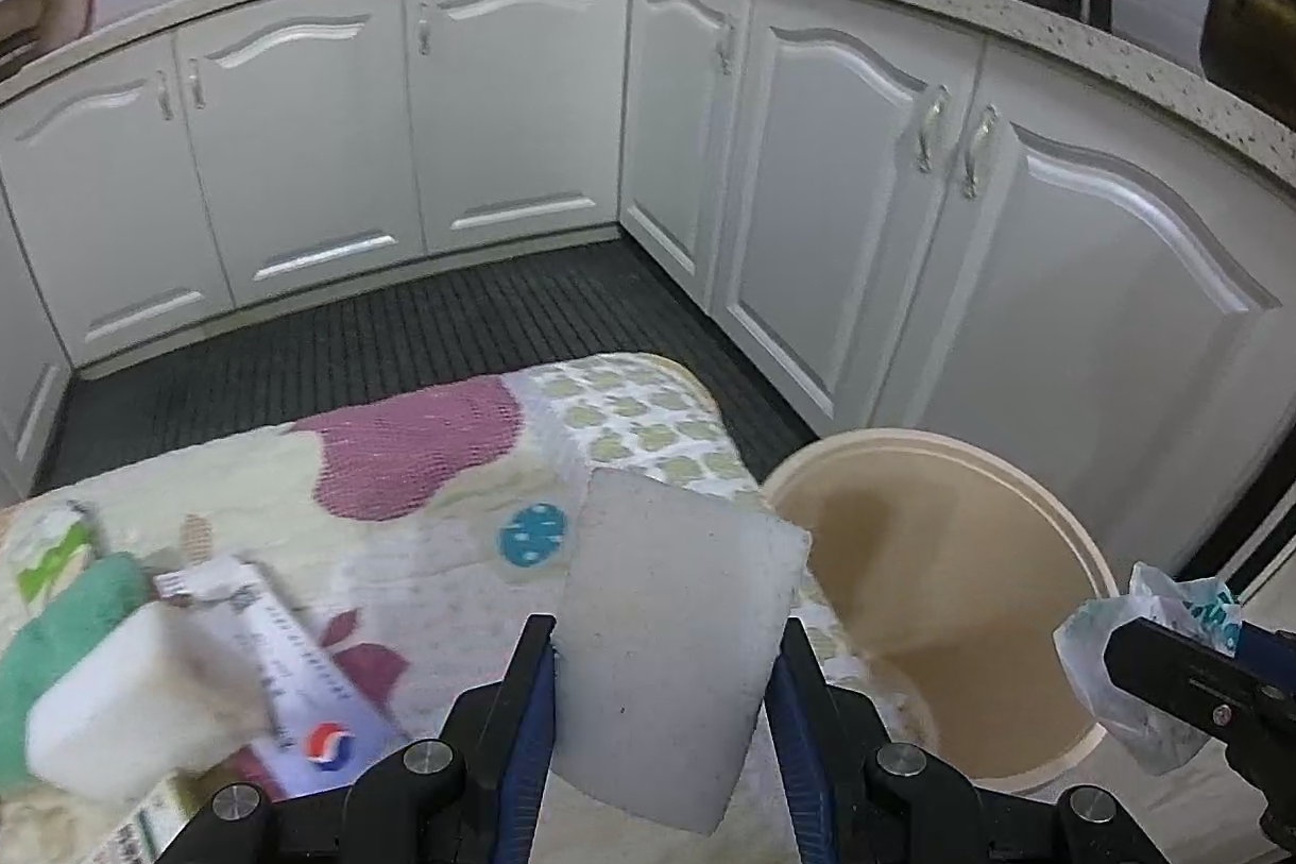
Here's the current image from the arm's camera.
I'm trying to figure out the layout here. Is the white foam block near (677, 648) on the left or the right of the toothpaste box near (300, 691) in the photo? right
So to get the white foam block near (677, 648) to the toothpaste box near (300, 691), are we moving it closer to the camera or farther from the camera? farther
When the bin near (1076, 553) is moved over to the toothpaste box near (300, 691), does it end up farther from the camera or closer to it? closer
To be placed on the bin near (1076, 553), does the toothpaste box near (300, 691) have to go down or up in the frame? up
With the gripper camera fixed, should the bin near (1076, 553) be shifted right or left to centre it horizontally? left
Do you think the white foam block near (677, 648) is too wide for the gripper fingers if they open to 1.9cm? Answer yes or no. Yes
